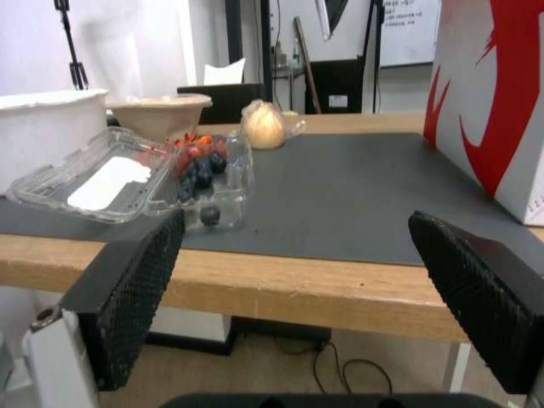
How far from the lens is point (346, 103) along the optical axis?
2.600 meters

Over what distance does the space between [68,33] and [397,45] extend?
2.285 metres

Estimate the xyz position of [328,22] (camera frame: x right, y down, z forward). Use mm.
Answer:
(240, -593, 1194)

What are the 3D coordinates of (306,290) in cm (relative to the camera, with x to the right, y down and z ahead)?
(1.9, 3.9, 16.3)

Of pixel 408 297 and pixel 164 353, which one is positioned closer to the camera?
pixel 408 297

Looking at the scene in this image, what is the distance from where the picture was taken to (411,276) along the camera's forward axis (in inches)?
6.67

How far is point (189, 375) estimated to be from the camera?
110.1 centimetres

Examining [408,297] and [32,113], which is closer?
[408,297]

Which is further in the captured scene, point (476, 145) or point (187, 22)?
point (187, 22)

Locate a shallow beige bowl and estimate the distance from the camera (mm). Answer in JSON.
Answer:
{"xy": [159, 114], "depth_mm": 516}

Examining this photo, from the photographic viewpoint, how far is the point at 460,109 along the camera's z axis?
13.52 inches

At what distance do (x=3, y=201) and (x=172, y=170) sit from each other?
220mm

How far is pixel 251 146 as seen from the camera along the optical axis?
47.8 centimetres

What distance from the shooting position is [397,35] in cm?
225.3

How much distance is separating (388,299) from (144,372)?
124.4 cm

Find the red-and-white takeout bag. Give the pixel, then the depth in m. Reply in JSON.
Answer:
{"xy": [499, 96], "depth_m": 0.264}

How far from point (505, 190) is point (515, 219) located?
25 millimetres

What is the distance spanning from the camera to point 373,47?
7.801ft

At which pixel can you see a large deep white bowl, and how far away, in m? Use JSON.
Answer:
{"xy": [45, 130], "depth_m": 0.373}

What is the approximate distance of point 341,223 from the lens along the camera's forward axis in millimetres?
236
